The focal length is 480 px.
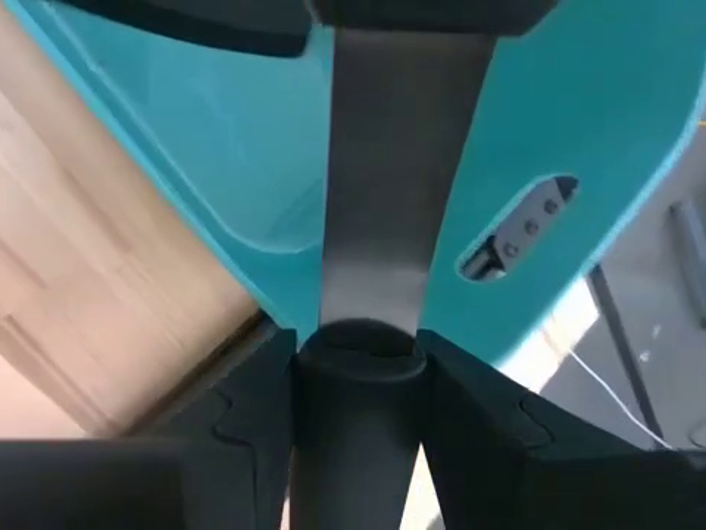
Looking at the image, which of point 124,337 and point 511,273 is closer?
point 511,273

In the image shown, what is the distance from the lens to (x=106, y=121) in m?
0.12

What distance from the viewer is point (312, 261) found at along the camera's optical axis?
0.708 feet

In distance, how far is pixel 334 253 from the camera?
82 millimetres

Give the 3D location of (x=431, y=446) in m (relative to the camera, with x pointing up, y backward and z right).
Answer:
(-0.035, -0.092, 0.015)

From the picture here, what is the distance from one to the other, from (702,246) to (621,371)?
0.64 meters

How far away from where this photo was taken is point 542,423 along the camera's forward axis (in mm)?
66

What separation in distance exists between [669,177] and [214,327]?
2279 mm

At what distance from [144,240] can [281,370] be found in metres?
0.14

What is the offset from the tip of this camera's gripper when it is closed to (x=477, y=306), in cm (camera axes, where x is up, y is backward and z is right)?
(0.6, -4.3, 3.6)

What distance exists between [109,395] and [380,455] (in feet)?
0.48

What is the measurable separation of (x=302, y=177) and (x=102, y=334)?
0.11 meters

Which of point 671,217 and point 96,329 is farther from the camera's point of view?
point 671,217

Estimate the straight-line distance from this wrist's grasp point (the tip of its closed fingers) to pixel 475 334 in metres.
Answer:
0.05

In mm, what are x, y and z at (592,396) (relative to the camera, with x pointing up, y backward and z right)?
(-519, -1938, 936)

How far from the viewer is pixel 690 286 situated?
2.21 m

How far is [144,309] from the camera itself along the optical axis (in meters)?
0.19

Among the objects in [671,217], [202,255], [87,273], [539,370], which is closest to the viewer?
[87,273]

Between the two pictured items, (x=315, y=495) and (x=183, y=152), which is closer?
(x=315, y=495)

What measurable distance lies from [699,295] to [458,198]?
2532 millimetres

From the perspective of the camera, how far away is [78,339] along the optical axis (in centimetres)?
18.1

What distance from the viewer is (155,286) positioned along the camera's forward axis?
0.639 feet

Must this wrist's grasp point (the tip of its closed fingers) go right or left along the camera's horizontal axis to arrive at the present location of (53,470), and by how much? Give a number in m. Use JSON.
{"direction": "left", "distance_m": 0.024}

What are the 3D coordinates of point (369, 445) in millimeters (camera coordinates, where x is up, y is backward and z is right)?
(-33, -87, 3)

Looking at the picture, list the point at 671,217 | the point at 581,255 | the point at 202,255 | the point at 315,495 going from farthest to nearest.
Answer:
the point at 671,217
the point at 202,255
the point at 581,255
the point at 315,495

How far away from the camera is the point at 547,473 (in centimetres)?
5.6

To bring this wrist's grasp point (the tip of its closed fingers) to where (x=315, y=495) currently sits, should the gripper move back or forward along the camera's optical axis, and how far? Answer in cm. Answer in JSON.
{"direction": "back", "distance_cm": 1.7}
